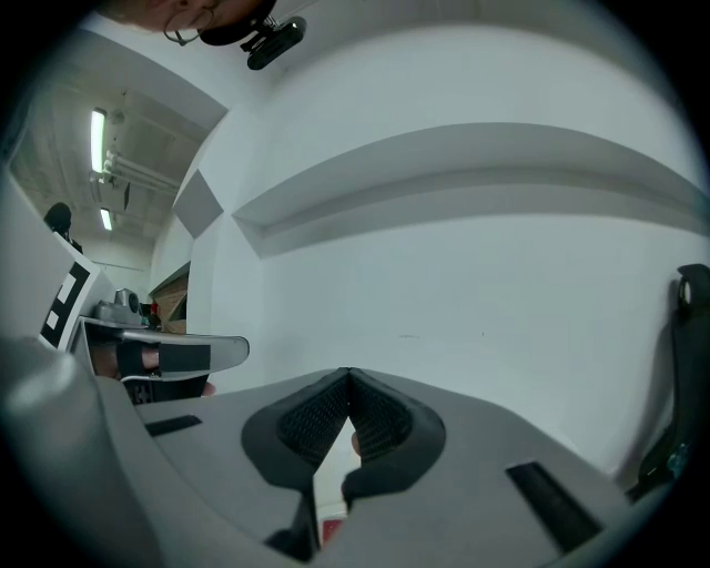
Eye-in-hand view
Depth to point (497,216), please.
320 mm
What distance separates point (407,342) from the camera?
381 mm
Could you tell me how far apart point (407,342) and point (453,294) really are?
155 mm
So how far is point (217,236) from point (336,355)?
581 mm
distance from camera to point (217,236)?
494 mm
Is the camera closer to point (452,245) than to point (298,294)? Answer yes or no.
Yes
